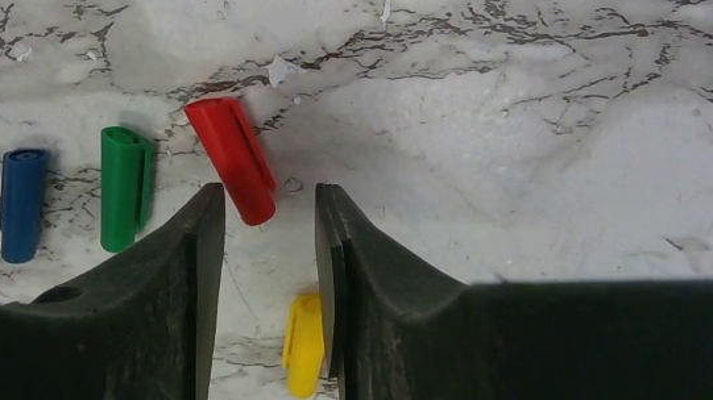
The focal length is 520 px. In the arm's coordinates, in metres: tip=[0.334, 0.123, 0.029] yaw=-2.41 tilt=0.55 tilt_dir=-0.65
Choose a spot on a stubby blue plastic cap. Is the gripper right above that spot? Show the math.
Stubby blue plastic cap: at (25, 165)
Where the gripper would land: (274, 179)
Error right in the picture ~ -0.076 m
Error up in the picture ~ 0.004 m
Picture right, in the arm's axes = (cos(yaw), sin(yaw)) = (cos(-2.41), sin(-2.41)) = (-0.744, -0.668)
Picture up, in the arm's axes = (-sin(yaw), cos(yaw)) = (0.668, -0.744)
Move = error right * picture right + error up * picture up = -0.076 * (-0.744, -0.668) + 0.004 * (0.668, -0.744) = (0.059, 0.048) m
Target = tip + move = (0.334, 0.123) + (0.059, 0.048) = (0.393, 0.171) m
Length of the move = sqrt(0.059**2 + 0.048**2) = 0.076 m
Lined up (within 0.02 m)? 0.076 >= 0.02, so no
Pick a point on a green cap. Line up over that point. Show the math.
Green cap: at (125, 151)
Where the gripper would land: (274, 179)
Error right in the picture ~ -0.044 m
Error up in the picture ~ 0.010 m
Picture right, in the arm's axes = (cos(yaw), sin(yaw)) = (cos(-2.41), sin(-2.41)) = (-0.744, -0.668)
Picture up, in the arm's axes = (-sin(yaw), cos(yaw)) = (0.668, -0.744)
Move = error right * picture right + error up * picture up = -0.044 * (-0.744, -0.668) + 0.010 * (0.668, -0.744) = (0.039, 0.022) m
Target = tip + move = (0.334, 0.123) + (0.039, 0.022) = (0.373, 0.145) m
Length of the move = sqrt(0.039**2 + 0.022**2) = 0.045 m
Lined up before the move (within 0.02 m)? 0.045 >= 0.02, so no
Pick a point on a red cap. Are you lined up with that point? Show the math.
Red cap: at (226, 133)
Where the gripper would land: (274, 179)
Error right in the picture ~ -0.013 m
Error up in the picture ~ 0.017 m
Picture right, in the arm's axes = (cos(yaw), sin(yaw)) = (cos(-2.41), sin(-2.41)) = (-0.744, -0.668)
Picture up, in the arm's axes = (-sin(yaw), cos(yaw)) = (0.668, -0.744)
Move = error right * picture right + error up * picture up = -0.013 * (-0.744, -0.668) + 0.017 * (0.668, -0.744) = (0.021, -0.004) m
Target = tip + move = (0.334, 0.123) + (0.021, -0.004) = (0.355, 0.119) m
Length of the move = sqrt(0.021**2 + (-0.004)**2) = 0.021 m
Lined up (within 0.02 m)? 0.021 >= 0.02, so no
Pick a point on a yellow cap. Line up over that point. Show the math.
Yellow cap: at (305, 330)
Where the gripper would land: (274, 179)
Error right in the picture ~ 0.010 m
Error up in the picture ~ -0.055 m
Picture right, in the arm's axes = (cos(yaw), sin(yaw)) = (cos(-2.41), sin(-2.41)) = (-0.744, -0.668)
Picture up, in the arm's axes = (-sin(yaw), cos(yaw)) = (0.668, -0.744)
Move = error right * picture right + error up * picture up = 0.010 * (-0.744, -0.668) + (-0.055) * (0.668, -0.744) = (-0.044, 0.034) m
Target = tip + move = (0.334, 0.123) + (-0.044, 0.034) = (0.290, 0.157) m
Length of the move = sqrt((-0.044)**2 + 0.034**2) = 0.056 m
Lined up before the move (within 0.02 m)? 0.056 >= 0.02, so no
